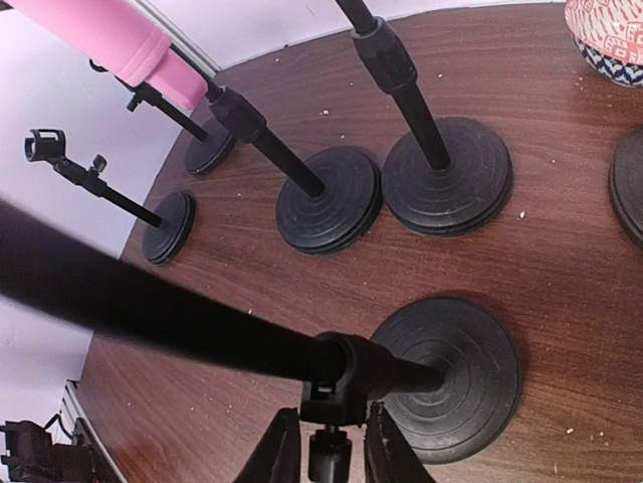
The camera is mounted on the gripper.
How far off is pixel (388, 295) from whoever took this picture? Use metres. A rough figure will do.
approximately 0.25 m
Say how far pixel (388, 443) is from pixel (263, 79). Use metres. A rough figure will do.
approximately 0.54 m
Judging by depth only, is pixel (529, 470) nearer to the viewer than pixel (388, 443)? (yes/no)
no
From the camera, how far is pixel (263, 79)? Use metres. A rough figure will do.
approximately 0.50 m
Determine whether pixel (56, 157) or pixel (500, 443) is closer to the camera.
pixel (500, 443)
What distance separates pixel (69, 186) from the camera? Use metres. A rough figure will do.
approximately 0.49 m
